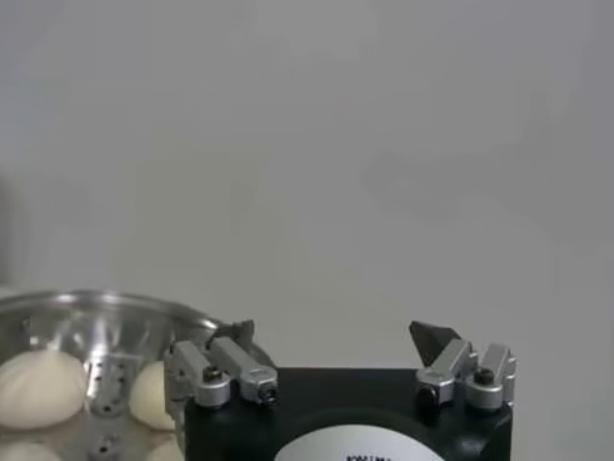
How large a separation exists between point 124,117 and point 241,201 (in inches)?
10.44

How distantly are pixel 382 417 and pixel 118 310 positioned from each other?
40.0 cm

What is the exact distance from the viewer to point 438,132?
1.613 feet

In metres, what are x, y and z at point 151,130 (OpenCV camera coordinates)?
(-0.251, -0.161, 0.667)

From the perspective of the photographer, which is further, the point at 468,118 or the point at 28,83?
the point at 28,83

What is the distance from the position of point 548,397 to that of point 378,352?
8.05 inches

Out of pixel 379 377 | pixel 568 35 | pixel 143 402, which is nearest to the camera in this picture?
pixel 379 377

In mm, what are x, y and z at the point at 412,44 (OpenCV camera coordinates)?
(128, -226, 495)

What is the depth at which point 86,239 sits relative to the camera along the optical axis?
75.3 centimetres

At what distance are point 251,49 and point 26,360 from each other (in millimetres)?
461

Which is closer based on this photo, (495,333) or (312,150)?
(495,333)

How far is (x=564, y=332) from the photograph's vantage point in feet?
1.49

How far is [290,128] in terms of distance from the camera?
0.57 m

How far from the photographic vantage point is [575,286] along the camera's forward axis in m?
0.45

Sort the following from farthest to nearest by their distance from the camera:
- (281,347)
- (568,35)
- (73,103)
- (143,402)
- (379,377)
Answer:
1. (73,103)
2. (281,347)
3. (568,35)
4. (143,402)
5. (379,377)

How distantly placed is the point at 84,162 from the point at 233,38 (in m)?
0.36

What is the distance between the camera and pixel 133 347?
0.48 metres

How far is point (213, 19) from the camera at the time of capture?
0.60 metres

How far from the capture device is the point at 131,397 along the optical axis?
1.314ft

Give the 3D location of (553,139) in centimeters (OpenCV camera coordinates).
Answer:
(27.3, -10.0, 44.5)

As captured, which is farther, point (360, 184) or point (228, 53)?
point (228, 53)

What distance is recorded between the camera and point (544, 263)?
0.46 metres

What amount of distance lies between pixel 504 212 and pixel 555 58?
0.572 feet
